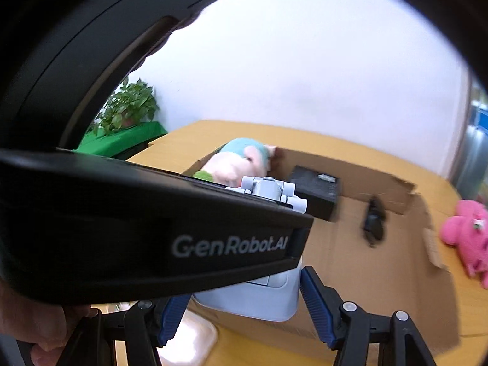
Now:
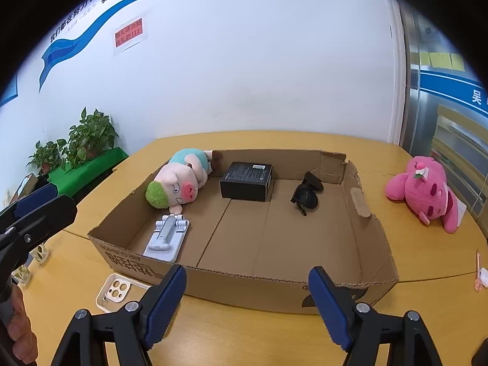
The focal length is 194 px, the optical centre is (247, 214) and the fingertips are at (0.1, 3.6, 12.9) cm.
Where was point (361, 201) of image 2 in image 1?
[434, 247]
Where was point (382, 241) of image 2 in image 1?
[452, 298]
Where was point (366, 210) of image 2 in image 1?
[437, 259]
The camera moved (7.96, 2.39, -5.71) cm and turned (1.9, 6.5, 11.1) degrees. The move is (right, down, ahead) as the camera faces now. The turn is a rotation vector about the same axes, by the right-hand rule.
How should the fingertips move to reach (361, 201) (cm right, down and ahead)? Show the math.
In image 1: (434, 247)
Lens distortion: too large to triangulate
Depth ≈ 28.2 cm
Right of the camera ≈ 18.9 cm
Down from the camera ≈ -2.2 cm
Offset = (right, down, depth) - fingertips = (18.9, -2.2, 28.2) - (0.1, 3.6, 12.9) = (18.8, -5.8, 15.3) cm
Is that point where the fingertips would close? no
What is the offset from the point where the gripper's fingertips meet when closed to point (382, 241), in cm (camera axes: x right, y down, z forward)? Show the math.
In image 1: (452, 298)
Lens distortion: too large to triangulate
Depth ≈ 20.9 cm
Right of the camera ≈ 17.9 cm
Down from the camera ≈ 3.6 cm
Offset = (right, down, depth) - fingertips = (17.9, 3.6, 20.9) - (0.1, 3.6, 12.9) = (17.8, 0.0, 8.0) cm
Is that point where the fingertips would close? no
